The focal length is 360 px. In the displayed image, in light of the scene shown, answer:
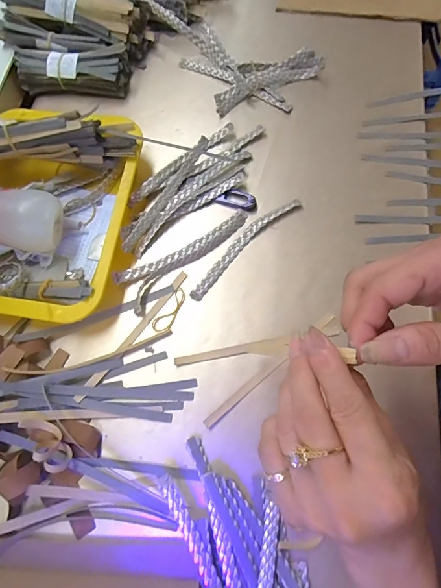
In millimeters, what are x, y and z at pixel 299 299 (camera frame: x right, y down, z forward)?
(85, 6, 394)

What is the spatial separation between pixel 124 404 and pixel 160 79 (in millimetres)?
436

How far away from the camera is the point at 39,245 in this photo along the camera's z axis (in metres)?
0.397

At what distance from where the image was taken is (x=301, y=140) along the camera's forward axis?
464mm

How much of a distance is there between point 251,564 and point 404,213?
15.43 inches

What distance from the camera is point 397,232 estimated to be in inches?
16.38

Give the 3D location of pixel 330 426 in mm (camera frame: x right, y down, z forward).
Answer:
(51, 61, 170)

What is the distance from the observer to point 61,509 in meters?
0.337

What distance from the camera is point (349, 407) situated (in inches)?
6.63

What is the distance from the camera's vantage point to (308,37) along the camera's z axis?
20.82 inches

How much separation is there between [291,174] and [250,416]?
0.943 ft

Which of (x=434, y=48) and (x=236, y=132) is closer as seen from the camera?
(x=236, y=132)

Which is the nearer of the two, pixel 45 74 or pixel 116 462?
pixel 116 462

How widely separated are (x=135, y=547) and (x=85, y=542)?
4.6 cm

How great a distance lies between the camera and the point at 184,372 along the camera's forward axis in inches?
14.96

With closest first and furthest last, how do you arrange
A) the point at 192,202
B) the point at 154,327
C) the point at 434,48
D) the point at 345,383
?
the point at 345,383 → the point at 154,327 → the point at 192,202 → the point at 434,48

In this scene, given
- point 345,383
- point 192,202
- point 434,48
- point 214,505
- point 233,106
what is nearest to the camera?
point 345,383

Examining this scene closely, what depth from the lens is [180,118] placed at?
48.4cm

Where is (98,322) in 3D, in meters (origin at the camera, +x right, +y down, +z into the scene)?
(-0.135, 0.031, 0.405)

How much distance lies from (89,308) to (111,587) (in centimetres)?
24.0

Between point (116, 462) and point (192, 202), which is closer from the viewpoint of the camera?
point (116, 462)

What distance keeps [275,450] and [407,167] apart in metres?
0.401

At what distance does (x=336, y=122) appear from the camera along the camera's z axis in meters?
0.469
